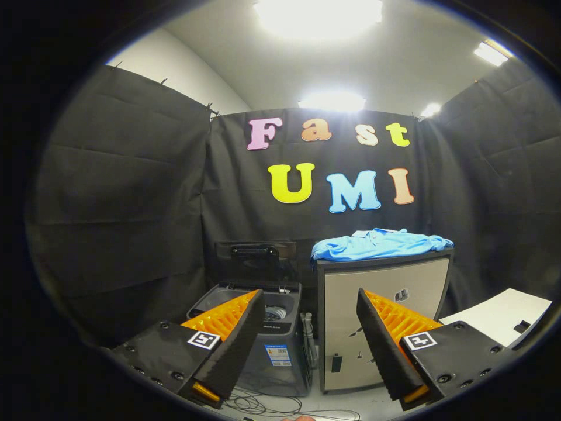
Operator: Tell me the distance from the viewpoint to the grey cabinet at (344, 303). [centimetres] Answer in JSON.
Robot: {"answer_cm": 40.4}
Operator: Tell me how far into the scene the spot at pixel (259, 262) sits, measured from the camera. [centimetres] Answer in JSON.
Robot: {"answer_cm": 73.8}
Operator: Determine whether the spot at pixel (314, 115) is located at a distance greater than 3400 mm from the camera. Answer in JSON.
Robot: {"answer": false}
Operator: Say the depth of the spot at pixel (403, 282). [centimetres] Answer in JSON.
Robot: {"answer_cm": 37.0}
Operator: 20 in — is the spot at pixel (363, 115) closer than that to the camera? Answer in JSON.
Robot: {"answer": false}
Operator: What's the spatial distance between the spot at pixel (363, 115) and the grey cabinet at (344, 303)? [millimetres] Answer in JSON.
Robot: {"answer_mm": 1593}
